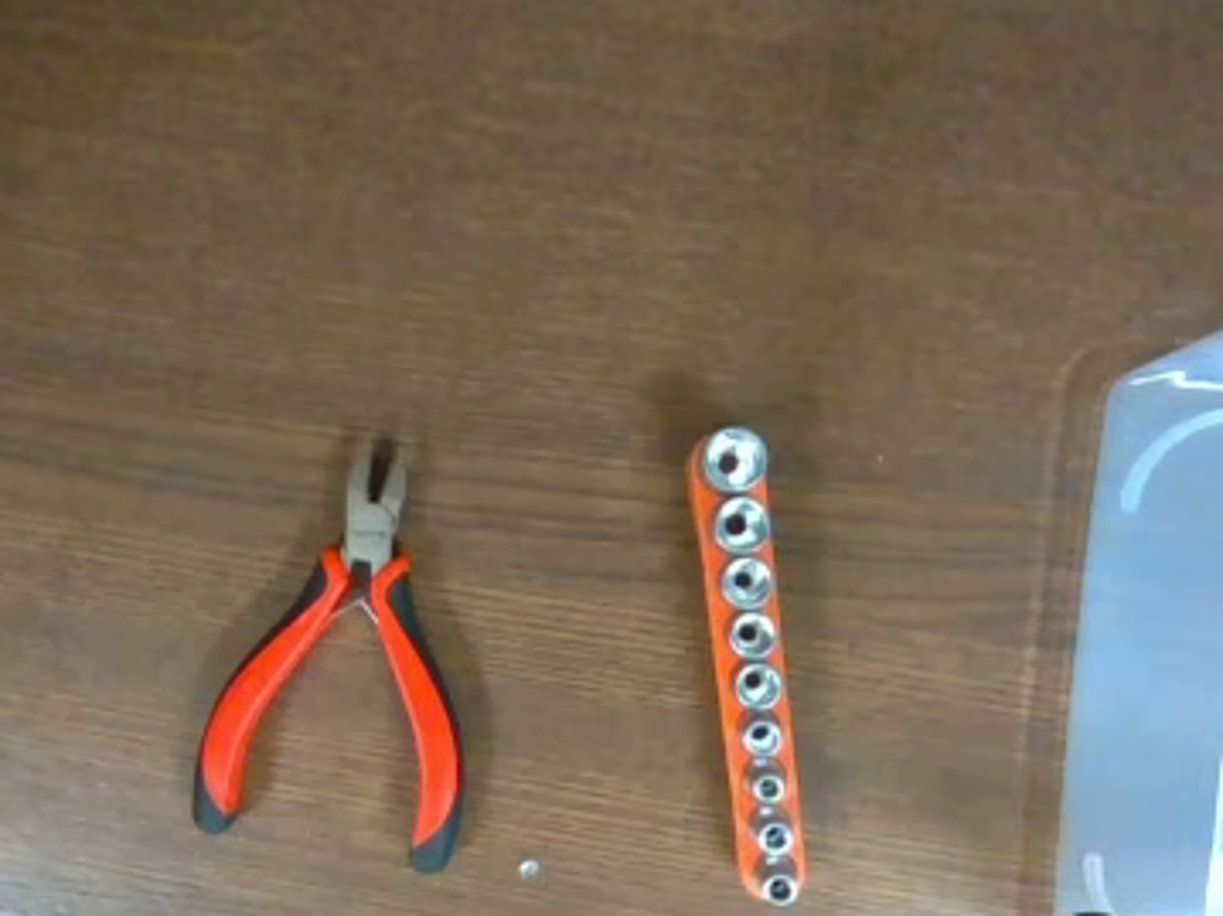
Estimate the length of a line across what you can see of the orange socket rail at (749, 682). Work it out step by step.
Actual size ≈ 12.1 cm
Edge pixels: (723, 431), (773, 905)
Size in pixels = √((773 − 723)² + (905 − 431)²) = 477 px
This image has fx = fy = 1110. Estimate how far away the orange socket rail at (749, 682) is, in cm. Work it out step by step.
Depth = focal length × actual size ÷ size in pixels = 1110 × 12.1 ÷ 477 = 28.2 cm
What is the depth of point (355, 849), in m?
0.299
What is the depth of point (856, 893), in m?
0.293
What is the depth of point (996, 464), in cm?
28.8
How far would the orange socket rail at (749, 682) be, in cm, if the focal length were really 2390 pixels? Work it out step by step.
Depth = focal length × actual size ÷ size in pixels = 2390 × 12.1 ÷ 477 = 60.6 cm
